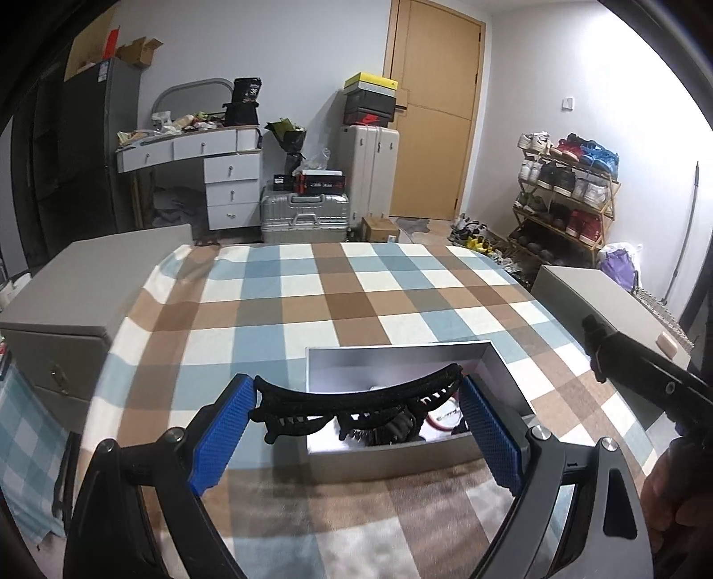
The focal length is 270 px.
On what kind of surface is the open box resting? A checked cloth.
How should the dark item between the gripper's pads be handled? Grip it gently but securely.
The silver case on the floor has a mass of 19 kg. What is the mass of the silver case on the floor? The silver case has a mass of 19 kg.
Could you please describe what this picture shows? A gripper with blue pads holds a dark, elongated item above an open box on a checked cloth, with furniture, a suitcase and a shoe rack in the room behind.
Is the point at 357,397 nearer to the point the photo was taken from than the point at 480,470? Yes.
